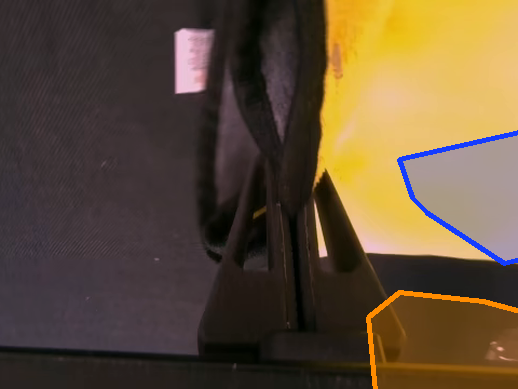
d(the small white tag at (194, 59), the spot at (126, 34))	3.3 centimetres.
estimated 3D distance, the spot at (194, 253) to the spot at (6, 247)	13.0 centimetres.
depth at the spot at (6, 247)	22.9 centimetres.
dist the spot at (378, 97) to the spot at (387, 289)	11.6 centimetres.
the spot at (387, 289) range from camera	21.4 centimetres.
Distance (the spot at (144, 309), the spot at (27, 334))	11.1 centimetres.
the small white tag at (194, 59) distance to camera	16.2 centimetres.
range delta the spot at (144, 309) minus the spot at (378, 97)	7.7 centimetres.
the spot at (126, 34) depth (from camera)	15.8 centimetres.
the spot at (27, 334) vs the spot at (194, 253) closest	The spot at (194, 253).
